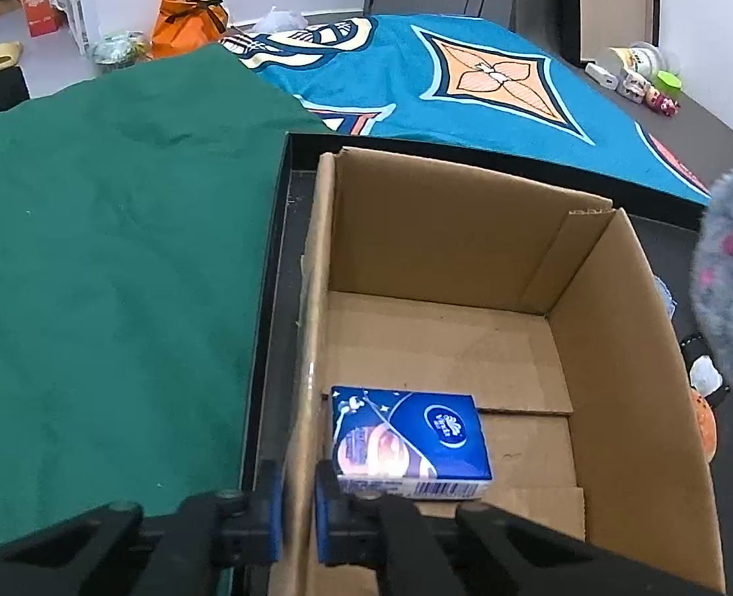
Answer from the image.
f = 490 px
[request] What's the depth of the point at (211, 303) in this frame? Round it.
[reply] 28cm
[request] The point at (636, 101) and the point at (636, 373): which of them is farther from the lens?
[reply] the point at (636, 101)
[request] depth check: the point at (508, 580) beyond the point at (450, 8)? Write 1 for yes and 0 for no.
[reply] 0
